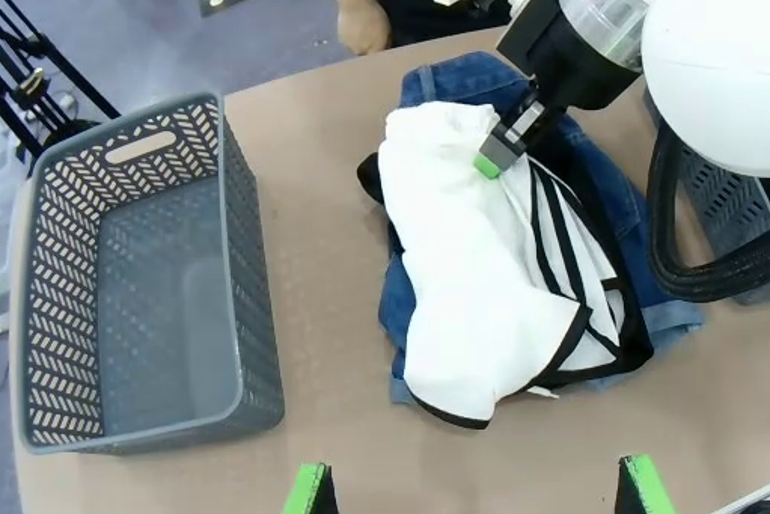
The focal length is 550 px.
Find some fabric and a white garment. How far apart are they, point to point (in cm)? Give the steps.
Fabric: at (475, 77), depth ≈ 52.3 cm
White garment: at (488, 326), depth ≈ 40.0 cm
Difference in the image plane ≈ 24.5 cm
Depth difference = 52.3 - 40.0 = 12.3 cm
Total distance = √(difference in the image plane² + depth difference²) = √(24.5² + 12.3²) = 27.4 cm
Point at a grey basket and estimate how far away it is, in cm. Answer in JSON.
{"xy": [148, 353], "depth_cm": 48.2}
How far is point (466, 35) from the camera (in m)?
0.620
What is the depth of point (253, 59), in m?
1.725
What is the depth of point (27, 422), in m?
0.342
